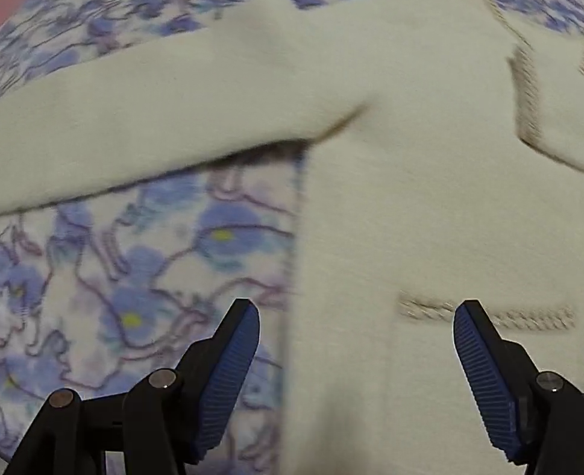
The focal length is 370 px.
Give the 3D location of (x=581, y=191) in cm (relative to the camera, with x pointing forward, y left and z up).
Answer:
(26.3, -26.3, 3.9)

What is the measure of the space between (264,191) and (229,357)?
183 mm

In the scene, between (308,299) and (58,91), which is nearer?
(308,299)

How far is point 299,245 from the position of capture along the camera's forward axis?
24.7cm

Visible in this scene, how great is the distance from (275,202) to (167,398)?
0.198 metres

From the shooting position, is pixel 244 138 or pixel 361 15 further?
pixel 361 15

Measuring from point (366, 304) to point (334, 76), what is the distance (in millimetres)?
185

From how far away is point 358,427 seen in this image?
0.205 m

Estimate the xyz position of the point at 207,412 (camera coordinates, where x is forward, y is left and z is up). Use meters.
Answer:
(0.075, 0.020, -0.039)

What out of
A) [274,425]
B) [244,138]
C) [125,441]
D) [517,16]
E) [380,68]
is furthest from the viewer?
[517,16]

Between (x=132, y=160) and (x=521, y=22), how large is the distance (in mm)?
484

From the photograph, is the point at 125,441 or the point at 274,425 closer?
the point at 125,441

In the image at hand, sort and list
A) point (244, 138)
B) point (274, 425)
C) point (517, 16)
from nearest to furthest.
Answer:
point (274, 425), point (244, 138), point (517, 16)

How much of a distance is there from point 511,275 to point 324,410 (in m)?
0.163

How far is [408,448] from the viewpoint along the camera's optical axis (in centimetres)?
19.8

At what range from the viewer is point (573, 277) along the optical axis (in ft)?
0.763

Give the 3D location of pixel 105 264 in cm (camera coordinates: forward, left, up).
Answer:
(24.4, 13.6, -2.1)

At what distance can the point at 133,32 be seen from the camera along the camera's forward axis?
13.28 inches

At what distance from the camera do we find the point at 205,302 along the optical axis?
9.26 inches

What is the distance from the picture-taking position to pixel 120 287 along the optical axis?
0.784ft

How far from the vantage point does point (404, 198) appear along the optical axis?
26.0 cm

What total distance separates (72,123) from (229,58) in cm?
15.7

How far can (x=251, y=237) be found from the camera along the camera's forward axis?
0.823 feet
